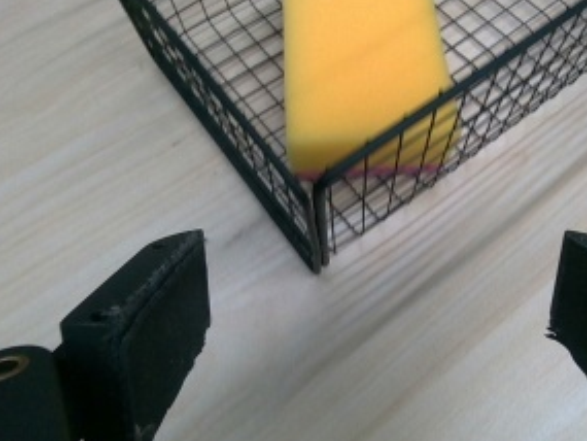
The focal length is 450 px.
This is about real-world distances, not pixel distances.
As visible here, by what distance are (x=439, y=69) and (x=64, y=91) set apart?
7.39 inches

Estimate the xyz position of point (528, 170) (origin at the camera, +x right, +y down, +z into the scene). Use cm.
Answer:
(10.8, -2.3, 19.5)

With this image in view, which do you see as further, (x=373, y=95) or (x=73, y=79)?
(x=73, y=79)

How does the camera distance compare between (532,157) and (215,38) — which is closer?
(532,157)

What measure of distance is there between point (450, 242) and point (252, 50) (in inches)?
5.53

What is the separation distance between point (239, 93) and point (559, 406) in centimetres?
19.7

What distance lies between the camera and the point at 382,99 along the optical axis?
0.572ft

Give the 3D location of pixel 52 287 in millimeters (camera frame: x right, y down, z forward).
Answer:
(-103, 29, 204)

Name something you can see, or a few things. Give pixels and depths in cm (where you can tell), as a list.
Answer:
- sponge (365, 71): 18.0 cm
- mesh (215, 110)

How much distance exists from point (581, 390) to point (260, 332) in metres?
0.13

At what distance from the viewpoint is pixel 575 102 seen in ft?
0.67

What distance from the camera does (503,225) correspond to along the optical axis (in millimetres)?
187

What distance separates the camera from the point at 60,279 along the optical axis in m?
0.20

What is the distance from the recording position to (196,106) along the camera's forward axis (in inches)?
8.61

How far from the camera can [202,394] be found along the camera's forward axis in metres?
0.18

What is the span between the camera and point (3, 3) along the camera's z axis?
272 mm

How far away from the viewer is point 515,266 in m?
0.18

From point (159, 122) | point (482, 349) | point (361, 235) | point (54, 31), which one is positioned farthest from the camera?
point (54, 31)
